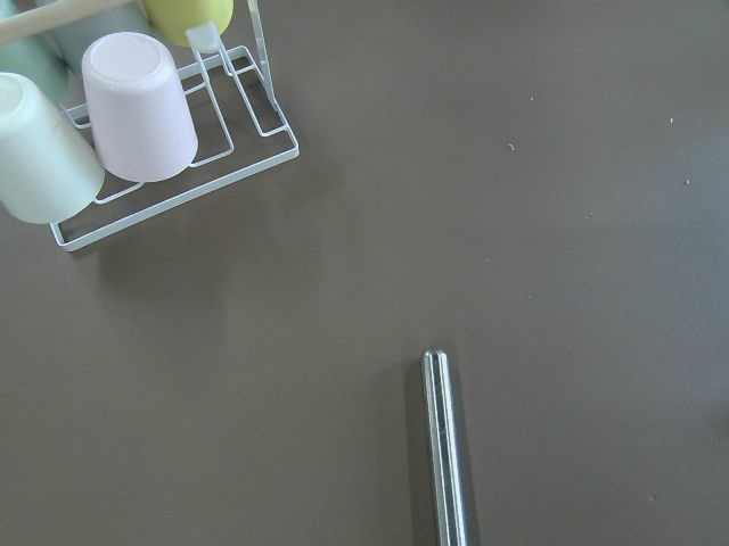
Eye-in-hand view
<question>Depth estimate for point (297,291), please.
a) 18.3 inches
b) 39.0 inches</question>
<answer>a</answer>
<question>What distance is point (630,41) from the camera at?
a) 88.4 inches
b) 44.3 inches
c) 22.2 inches</question>
<answer>c</answer>
<question>Depth to point (514,121), please.
a) 13.0 inches
b) 20.8 inches</question>
<answer>b</answer>
<question>How distant is point (514,121) from point (681,263)?
a) 16.2 inches
b) 8.1 inches</question>
<answer>b</answer>
<question>What distance is point (681,263) from the camera at?
a) 19.2 inches
b) 30.6 inches</question>
<answer>a</answer>
<question>Tell me how far it is between point (267,184) and point (297,291).
a) 15.5 inches
b) 4.3 inches
c) 8.1 inches</question>
<answer>b</answer>
<question>Depth to point (168,346), please.
a) 17.5 inches
b) 9.8 inches
c) 5.5 inches</question>
<answer>a</answer>
